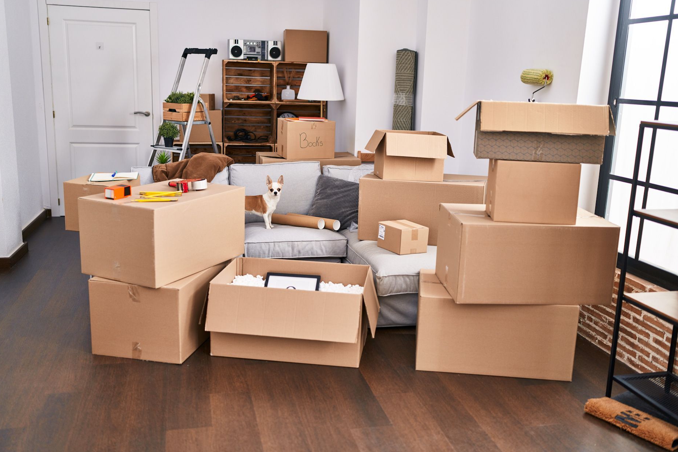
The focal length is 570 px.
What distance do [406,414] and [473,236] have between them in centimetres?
76

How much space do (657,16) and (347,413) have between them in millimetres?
2312

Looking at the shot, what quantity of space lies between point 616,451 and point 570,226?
0.86 metres

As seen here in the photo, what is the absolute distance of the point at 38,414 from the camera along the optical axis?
7.11 ft

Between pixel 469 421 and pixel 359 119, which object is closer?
pixel 469 421

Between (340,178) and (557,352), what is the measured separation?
192cm

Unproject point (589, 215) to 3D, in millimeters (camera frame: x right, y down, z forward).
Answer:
(1132, -46, 2544)

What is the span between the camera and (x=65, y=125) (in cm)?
552

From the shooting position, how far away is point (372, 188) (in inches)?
128

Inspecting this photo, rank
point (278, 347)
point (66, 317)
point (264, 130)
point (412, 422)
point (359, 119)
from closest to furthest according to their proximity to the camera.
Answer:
point (412, 422), point (278, 347), point (66, 317), point (359, 119), point (264, 130)

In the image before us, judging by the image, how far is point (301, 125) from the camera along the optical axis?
4358 mm

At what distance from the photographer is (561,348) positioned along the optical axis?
2.51 metres

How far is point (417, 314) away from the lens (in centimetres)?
285

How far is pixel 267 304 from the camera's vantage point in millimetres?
2537

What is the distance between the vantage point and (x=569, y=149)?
7.45 feet

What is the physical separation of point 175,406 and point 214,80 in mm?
4240

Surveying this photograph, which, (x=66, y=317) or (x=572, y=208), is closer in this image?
(x=572, y=208)

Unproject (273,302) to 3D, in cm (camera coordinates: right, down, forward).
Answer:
(-29, 34, 253)

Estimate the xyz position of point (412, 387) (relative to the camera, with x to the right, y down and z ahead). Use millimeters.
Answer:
(319, 699, 2454)

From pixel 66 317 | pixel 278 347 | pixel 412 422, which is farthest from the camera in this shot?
pixel 66 317

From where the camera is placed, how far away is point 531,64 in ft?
11.5

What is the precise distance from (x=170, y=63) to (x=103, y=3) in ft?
2.58
